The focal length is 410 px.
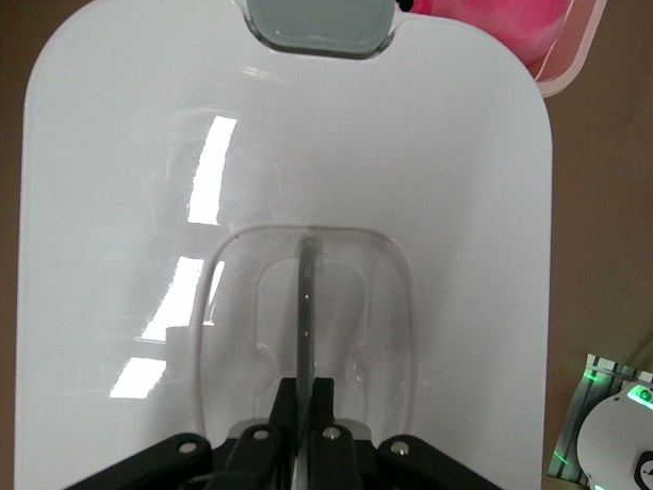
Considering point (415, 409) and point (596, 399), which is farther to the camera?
point (596, 399)

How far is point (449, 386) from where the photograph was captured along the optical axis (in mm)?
187

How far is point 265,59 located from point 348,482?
15.3 centimetres

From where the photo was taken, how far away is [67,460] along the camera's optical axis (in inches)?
6.29

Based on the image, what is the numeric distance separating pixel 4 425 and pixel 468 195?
1.822 ft

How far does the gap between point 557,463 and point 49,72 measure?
761mm

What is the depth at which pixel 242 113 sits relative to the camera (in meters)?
0.173

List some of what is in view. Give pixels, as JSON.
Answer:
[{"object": "clear handle", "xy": [306, 307]}]

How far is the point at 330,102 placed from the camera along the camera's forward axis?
173 mm

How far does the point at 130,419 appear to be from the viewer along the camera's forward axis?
170 mm

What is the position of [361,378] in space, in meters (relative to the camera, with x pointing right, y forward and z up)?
(0.016, 0.187, -0.061)

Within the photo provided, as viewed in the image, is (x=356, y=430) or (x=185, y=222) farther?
(x=185, y=222)

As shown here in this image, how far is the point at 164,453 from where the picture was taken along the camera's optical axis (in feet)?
0.349

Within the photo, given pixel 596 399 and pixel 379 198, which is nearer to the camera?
pixel 379 198

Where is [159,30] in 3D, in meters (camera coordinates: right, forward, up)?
(-0.065, 0.161, 0.084)

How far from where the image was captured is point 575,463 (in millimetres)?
624

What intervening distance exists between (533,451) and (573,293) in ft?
1.625

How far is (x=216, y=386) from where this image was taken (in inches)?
7.11
